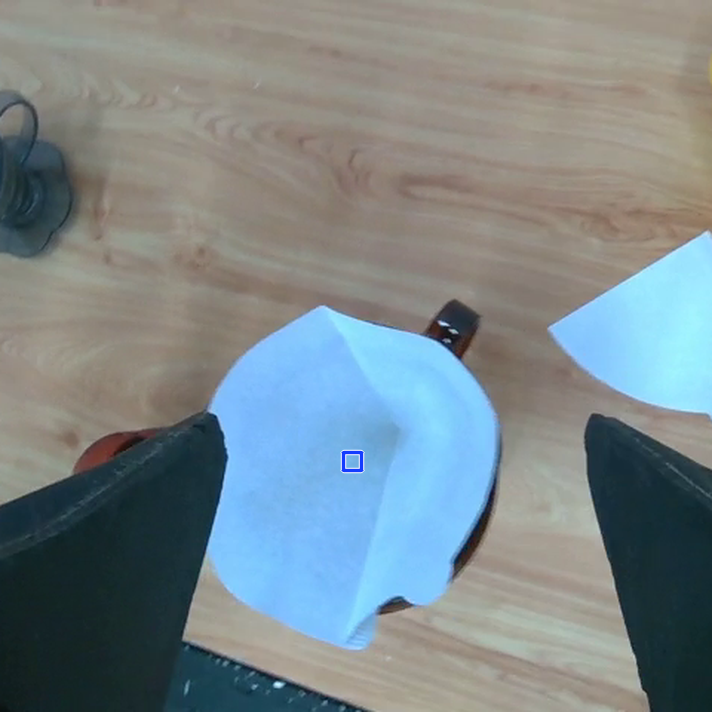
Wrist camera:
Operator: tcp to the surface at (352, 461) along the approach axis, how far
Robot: About 2 cm.
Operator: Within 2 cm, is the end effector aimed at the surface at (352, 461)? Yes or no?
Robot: No.
